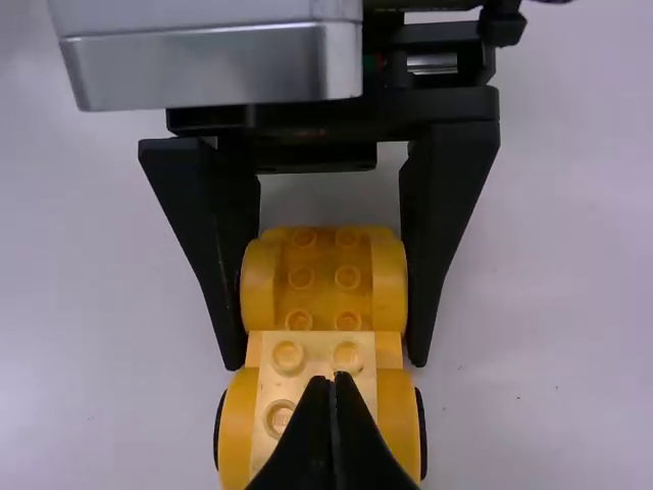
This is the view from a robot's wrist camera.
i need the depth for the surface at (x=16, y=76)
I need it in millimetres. I'd say 252 millimetres.
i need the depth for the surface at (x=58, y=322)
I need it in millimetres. I'd say 164 millimetres.
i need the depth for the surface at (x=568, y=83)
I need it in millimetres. I'd say 213 millimetres.
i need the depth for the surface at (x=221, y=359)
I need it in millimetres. I'd say 151 millimetres.
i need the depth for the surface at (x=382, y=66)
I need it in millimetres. I'd say 105 millimetres.
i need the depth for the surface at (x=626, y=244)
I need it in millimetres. I'd say 163 millimetres.
